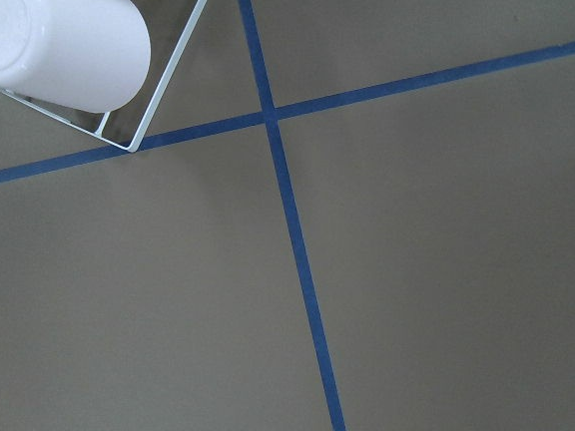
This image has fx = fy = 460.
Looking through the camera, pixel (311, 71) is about 370 millimetres away.
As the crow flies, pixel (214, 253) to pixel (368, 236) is 124 millimetres.
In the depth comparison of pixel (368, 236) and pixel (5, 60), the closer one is pixel (5, 60).
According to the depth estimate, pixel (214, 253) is 369 millimetres from the camera.
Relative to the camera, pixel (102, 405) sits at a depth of 368 millimetres.
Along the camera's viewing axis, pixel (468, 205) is 369 millimetres out.
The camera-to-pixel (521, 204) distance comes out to 369 millimetres.
